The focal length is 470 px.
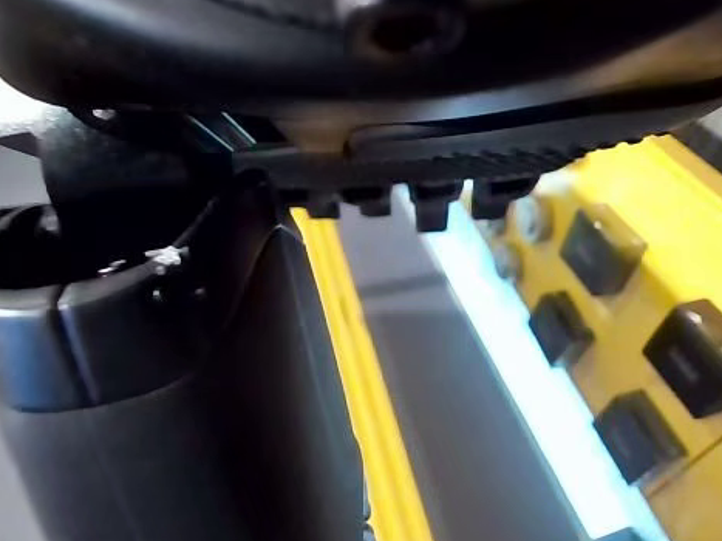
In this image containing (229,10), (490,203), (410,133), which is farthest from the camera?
(490,203)

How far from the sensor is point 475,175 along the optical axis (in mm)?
79

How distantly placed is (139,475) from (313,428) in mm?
26

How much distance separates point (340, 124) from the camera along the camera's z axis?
0.208 ft

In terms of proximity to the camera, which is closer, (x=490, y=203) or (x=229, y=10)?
(x=229, y=10)

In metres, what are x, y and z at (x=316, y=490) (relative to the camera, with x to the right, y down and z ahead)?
(-0.007, 0.034, 0.073)

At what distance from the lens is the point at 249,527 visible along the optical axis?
64 millimetres

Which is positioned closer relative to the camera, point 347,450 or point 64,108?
point 64,108

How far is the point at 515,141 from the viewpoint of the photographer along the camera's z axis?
71 mm

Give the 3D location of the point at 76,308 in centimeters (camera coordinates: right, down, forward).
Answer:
(-2.9, 0.4, 4.7)

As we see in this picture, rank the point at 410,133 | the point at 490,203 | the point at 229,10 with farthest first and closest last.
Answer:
the point at 490,203
the point at 410,133
the point at 229,10

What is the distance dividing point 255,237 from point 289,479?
3.5 centimetres

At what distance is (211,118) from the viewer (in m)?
0.061

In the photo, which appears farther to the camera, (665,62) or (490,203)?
(490,203)

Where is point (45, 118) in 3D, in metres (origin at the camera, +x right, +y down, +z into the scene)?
(-0.043, -0.021, 0.063)

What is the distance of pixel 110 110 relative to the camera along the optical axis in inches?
2.39

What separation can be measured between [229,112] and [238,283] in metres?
0.022

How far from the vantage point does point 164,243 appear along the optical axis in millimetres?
65

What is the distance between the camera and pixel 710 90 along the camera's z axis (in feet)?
0.214

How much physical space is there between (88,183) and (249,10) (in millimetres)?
34

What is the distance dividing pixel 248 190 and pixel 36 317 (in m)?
0.030

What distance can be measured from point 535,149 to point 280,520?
0.221 ft

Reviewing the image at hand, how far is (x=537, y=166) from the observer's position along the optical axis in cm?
7.9
